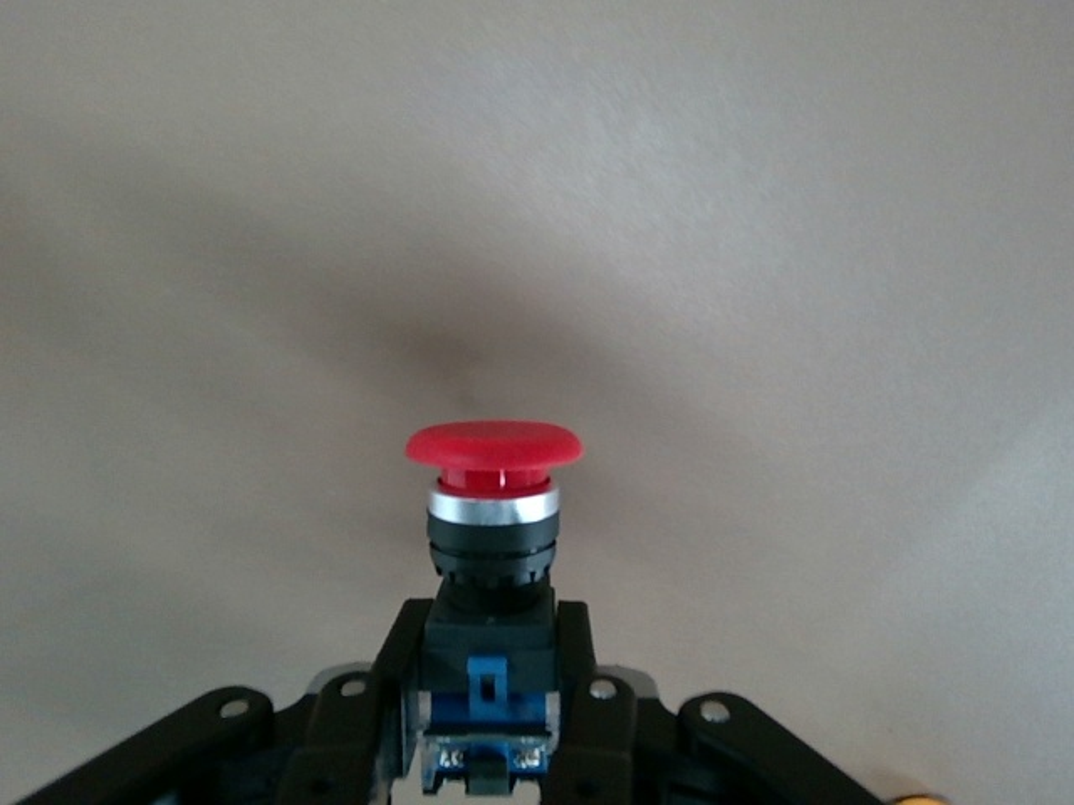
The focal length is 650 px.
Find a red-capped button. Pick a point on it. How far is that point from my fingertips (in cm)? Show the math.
Where the fingertips would meet: at (498, 641), depth ≈ 16.4 cm
Red-capped button: at (487, 457), depth ≈ 13.6 cm
Ahead = object depth − fingertip depth = 13.6 − 16.4 = -2.8 cm
Right of the fingertips ≈ 0.0 cm
Down from the fingertips ≈ -4.9 cm
Straight-line distance = √(ahead² + right² + down²) = √((-2.8)² + 0.0² + (-4.9)²) = 5.6 cm
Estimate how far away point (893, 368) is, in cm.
24.3
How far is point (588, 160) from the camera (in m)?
0.224
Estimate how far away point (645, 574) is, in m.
0.266
